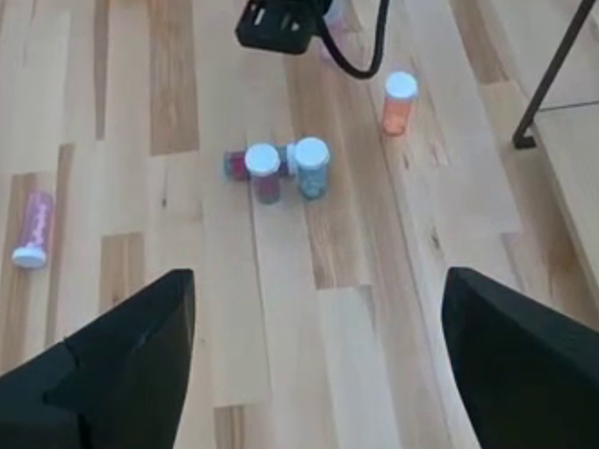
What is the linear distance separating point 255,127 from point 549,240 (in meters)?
0.270

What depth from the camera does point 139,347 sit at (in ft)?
0.240

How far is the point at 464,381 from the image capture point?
9.9 cm

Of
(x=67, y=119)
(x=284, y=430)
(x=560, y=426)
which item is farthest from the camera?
(x=67, y=119)

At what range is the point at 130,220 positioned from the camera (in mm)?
505

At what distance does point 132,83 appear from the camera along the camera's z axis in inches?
22.34

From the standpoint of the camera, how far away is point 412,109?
54.4 cm

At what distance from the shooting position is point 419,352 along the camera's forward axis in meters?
0.453

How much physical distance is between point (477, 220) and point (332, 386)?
182 mm

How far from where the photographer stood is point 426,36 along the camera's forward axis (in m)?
0.578

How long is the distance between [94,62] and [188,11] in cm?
11.3

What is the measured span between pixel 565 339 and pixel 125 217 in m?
0.470

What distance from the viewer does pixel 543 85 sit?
45.0 centimetres

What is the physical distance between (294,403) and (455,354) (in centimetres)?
35.6

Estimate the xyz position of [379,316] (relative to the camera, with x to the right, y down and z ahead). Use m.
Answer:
(0.061, 0.071, 0.465)

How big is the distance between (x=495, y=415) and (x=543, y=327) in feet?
0.055

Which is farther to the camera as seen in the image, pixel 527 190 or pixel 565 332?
pixel 527 190

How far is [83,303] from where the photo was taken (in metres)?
0.475

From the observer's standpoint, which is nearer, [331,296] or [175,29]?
[331,296]

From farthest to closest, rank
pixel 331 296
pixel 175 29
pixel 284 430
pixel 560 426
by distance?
pixel 175 29
pixel 331 296
pixel 284 430
pixel 560 426

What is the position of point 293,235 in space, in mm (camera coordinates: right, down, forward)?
(-7, 9, 495)

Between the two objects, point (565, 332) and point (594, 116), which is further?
point (594, 116)

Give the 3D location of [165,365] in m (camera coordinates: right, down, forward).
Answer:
(-0.020, 0.020, 0.084)
